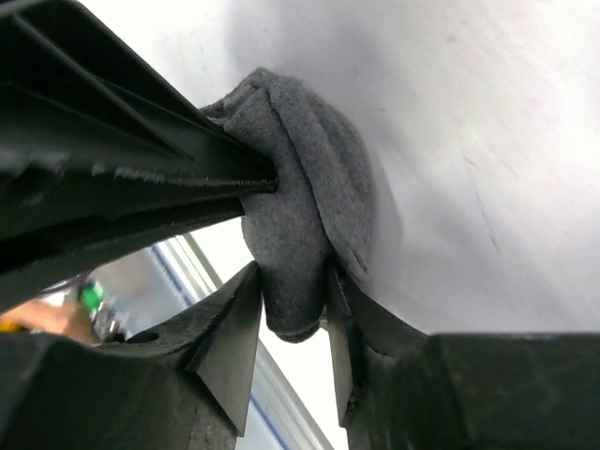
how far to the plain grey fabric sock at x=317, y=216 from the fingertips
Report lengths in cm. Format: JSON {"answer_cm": 3.0}
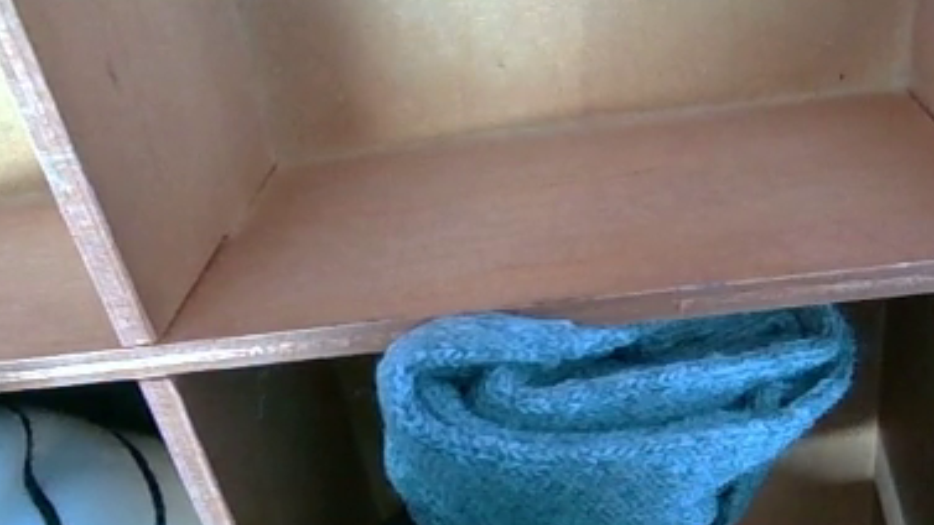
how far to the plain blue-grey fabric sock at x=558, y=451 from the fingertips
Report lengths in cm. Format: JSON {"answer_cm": 5.9}
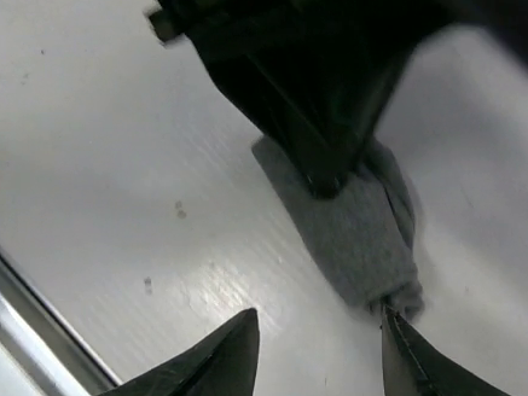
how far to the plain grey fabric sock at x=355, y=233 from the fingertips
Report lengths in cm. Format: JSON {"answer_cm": 6.6}
